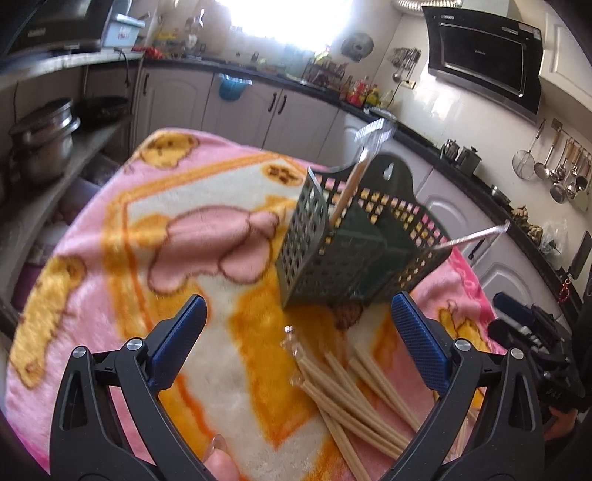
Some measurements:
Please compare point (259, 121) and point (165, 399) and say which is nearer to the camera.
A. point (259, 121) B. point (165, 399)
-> B.
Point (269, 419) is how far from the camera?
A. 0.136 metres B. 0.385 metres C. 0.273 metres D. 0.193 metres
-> A.
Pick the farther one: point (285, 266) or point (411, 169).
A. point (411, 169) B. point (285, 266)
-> A.
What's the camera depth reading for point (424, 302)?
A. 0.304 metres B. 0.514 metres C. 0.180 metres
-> A.
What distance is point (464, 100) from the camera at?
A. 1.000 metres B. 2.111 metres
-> A.
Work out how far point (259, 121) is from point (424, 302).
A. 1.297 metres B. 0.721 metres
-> A.
